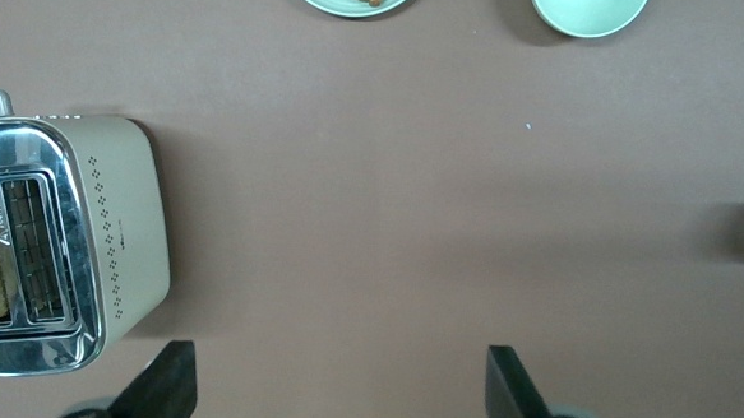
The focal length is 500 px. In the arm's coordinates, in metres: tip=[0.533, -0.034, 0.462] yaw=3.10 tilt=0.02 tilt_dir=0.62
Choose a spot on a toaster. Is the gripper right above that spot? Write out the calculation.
Toaster: at (66, 185)
Where the gripper would land: (371, 196)
Gap right in the picture ≈ -0.279 m
Gap up in the picture ≈ 0.036 m
Picture right, in the arm's axes = (cos(yaw), sin(yaw)) = (cos(3.10), sin(3.10)) = (-0.999, 0.042)
Picture up, in the arm's axes = (-sin(yaw), cos(yaw)) = (-0.042, -0.999)
Move = gap right * picture right + gap up * picture up = -0.279 * (-0.999, 0.042) + 0.036 * (-0.042, -0.999) = (0.277, -0.048) m
Target = tip + move = (0.533, -0.034) + (0.277, -0.048) = (0.810, -0.082) m
Length of the move = sqrt(0.277^2 + (-0.048)^2) = 0.281 m
Lined up (within 0.02 m)? 0.281 >= 0.02, so no
